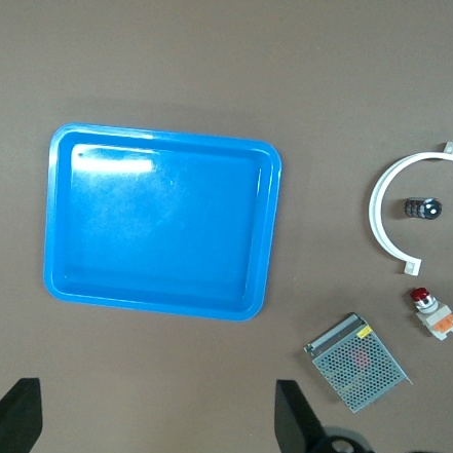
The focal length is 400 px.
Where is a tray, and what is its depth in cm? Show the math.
Position in the image: (160, 225)
Edge pixels: (47, 209), (271, 233)
Size in pixels = √((271 − 47)² + (233 − 209)²) = 225 px
Real size ≈ 33.3 cm
Depth = focal length × real size ÷ size in pixels = 400 × 33.3 ÷ 225 = 59.2 cm
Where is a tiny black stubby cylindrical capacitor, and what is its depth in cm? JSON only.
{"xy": [420, 208], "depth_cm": 54.8}
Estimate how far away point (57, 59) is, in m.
0.581
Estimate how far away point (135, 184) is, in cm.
60.4
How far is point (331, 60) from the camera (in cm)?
56.5
